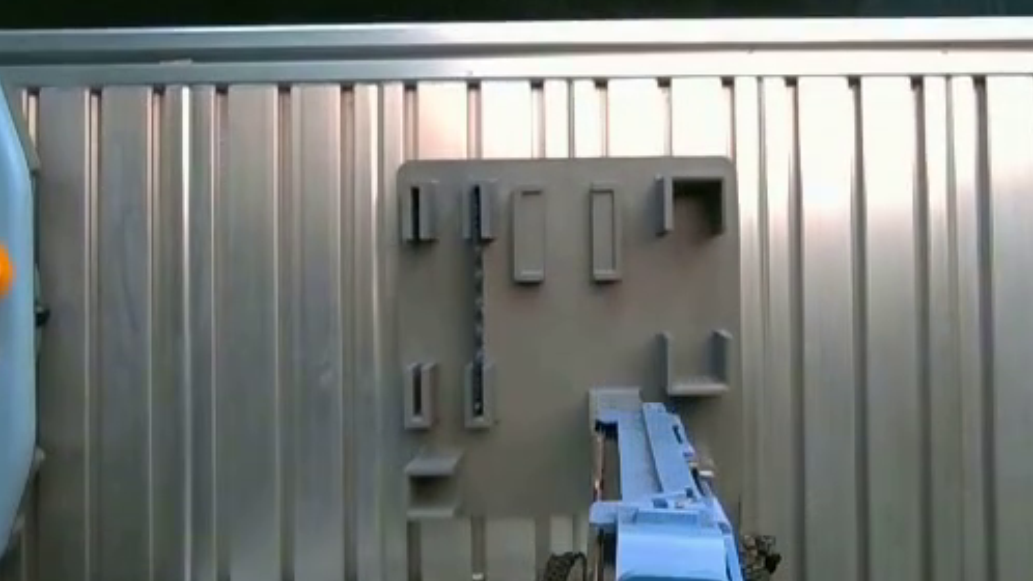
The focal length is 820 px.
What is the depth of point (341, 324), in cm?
50.8
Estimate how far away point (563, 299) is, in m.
0.50
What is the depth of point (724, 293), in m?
0.51
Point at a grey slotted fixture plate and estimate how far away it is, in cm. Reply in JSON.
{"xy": [608, 256], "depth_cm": 49.4}
